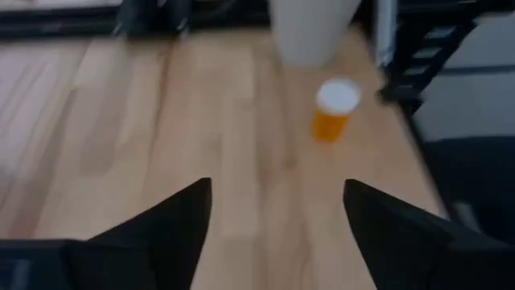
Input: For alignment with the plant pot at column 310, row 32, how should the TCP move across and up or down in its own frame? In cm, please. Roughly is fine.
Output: right 6 centimetres; up 8 centimetres
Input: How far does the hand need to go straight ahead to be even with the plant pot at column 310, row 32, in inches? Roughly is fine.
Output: 11 inches
